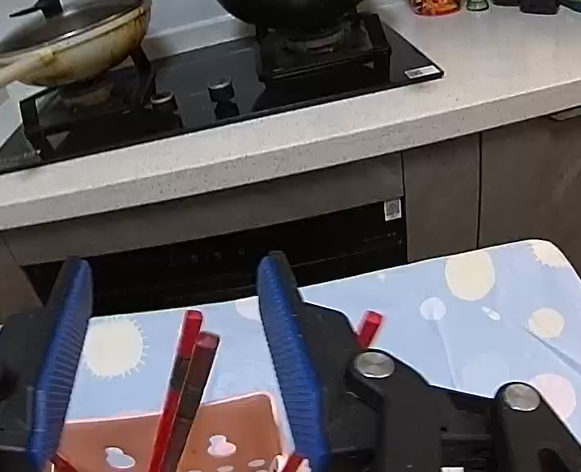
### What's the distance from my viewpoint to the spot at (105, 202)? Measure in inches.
25.5 inches.

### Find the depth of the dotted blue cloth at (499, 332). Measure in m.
Its depth is about 0.419 meters.

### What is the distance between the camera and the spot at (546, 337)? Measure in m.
That's 0.402 meters.

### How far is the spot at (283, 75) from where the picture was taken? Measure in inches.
Its depth is about 31.4 inches.

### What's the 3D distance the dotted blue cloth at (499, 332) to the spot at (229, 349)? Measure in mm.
approx 239 millimeters

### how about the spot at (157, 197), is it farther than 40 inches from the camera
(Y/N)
N

